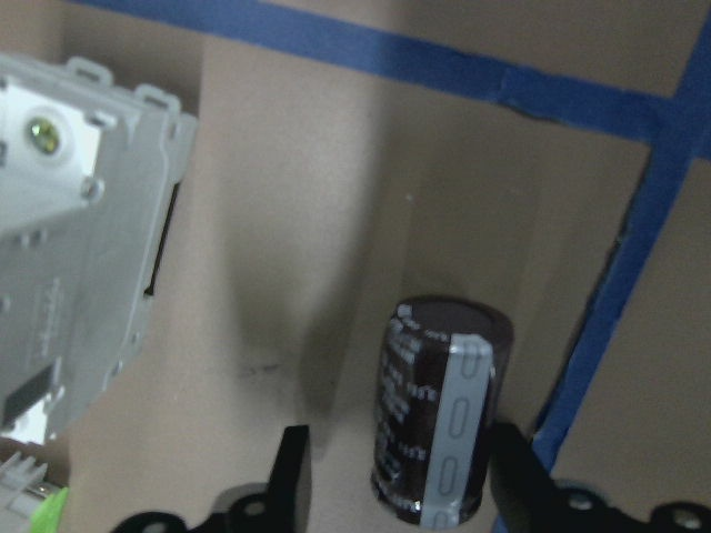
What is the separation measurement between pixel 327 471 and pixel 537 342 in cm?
7.7

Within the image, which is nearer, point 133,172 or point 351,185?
point 133,172

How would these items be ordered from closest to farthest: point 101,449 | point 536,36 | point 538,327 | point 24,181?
point 24,181 → point 536,36 → point 538,327 → point 101,449

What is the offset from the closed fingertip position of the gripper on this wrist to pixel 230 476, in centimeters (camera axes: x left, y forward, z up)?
(5.4, 0.7, -1.1)

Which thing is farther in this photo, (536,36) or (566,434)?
(566,434)

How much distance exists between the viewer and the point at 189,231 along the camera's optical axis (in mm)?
141

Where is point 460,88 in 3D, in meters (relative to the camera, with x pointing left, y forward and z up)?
(-0.024, 0.121, 0.042)

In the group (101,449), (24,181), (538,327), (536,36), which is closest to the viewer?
(24,181)

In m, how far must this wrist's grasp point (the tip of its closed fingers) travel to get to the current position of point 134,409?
0.084

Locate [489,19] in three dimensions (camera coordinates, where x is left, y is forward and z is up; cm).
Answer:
(-2.9, 11.6, 5.6)

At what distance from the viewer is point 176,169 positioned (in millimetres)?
129

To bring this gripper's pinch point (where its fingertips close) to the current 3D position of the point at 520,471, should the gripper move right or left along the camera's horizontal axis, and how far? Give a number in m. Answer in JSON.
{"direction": "right", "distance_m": 0.028}

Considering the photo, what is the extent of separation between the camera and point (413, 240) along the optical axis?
13.5 cm

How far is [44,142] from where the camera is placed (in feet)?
0.297

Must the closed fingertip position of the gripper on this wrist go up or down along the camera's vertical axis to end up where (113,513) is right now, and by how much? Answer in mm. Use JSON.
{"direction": "down", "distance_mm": 28}

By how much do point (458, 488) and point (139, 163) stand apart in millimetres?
104

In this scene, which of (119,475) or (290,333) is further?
(119,475)

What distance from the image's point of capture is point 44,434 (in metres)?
0.113

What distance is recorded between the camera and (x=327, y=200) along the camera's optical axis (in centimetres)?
13.4

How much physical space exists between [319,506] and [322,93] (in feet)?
0.420

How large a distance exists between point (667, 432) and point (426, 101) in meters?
0.114

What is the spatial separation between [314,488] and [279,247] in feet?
0.267

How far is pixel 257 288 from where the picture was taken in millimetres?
144

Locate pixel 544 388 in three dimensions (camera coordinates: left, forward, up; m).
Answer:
(-0.052, 0.144, -0.034)

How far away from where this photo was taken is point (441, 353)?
11.3 cm

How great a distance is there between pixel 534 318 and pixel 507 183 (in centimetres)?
3.7

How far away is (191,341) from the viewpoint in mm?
152
